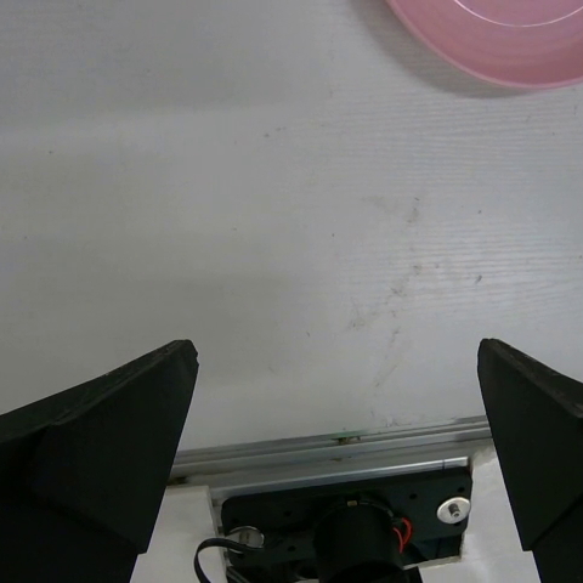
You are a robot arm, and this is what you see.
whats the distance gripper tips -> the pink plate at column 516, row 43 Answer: 0.197 m
